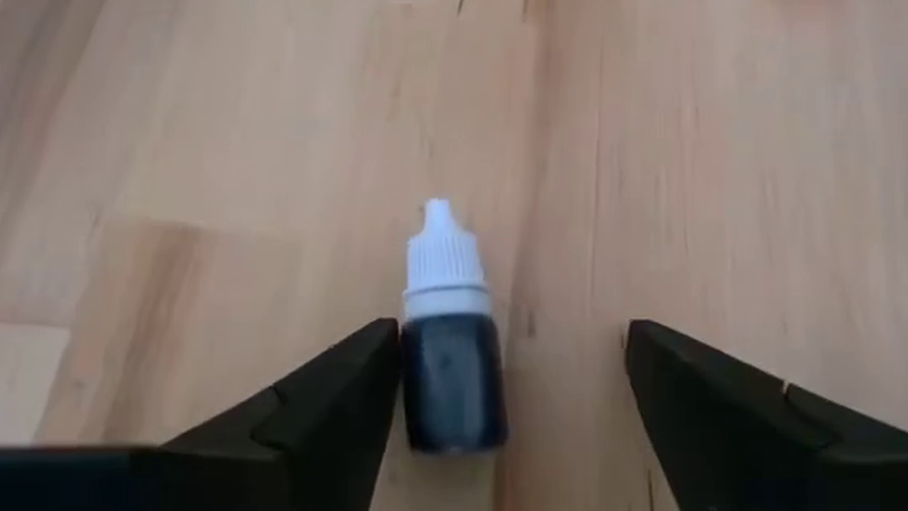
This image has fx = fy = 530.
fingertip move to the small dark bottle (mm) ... left 13, up 11 and back 19
